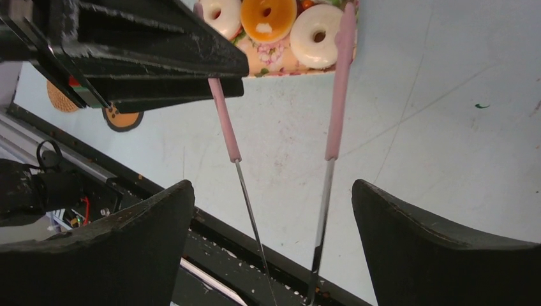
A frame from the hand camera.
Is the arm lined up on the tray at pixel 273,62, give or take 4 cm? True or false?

false

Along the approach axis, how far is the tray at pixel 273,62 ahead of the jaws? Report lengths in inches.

9.2 in or so.

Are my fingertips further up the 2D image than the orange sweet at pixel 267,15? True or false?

False.

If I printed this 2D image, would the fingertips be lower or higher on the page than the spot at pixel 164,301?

The fingertips are higher in the 2D image.

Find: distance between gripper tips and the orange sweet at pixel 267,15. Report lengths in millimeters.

approx 252 mm

